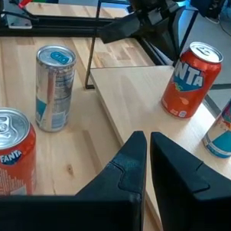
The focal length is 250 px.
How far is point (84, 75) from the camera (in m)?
0.538
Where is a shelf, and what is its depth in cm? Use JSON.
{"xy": [131, 92], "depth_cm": 46.2}
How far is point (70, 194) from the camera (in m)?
0.342
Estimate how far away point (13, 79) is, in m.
0.474
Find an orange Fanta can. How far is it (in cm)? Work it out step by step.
Position in the image: (190, 81)
Edge pixels: (170, 114), (210, 46)
Span in pixels = sqrt((210 - 170)**2 + (114 - 46)**2) = 79 px
Real span ~ 13.1 cm
Distance = focal length * real span / span in pixels = 250 * 13.1 / 79 = 41.5 cm
